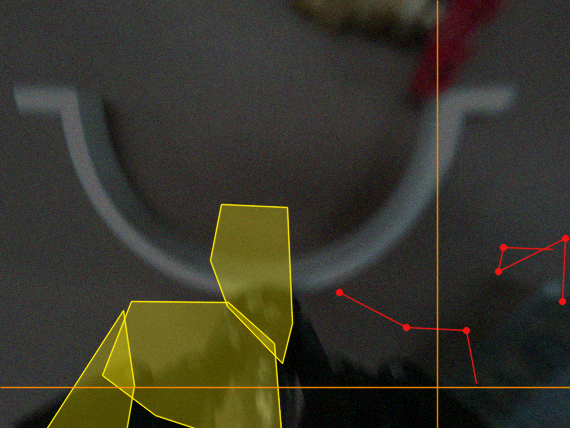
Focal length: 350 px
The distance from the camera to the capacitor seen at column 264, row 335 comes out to 12.6cm.
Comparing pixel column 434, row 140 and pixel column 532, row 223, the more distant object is pixel column 532, row 223.
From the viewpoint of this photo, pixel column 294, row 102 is 16.0cm away.
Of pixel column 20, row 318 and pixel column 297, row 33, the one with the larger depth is pixel column 20, row 318.
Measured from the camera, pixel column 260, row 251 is 18.1cm away.
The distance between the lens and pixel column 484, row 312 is 18.4cm.
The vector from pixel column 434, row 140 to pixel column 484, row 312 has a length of 10.4cm.
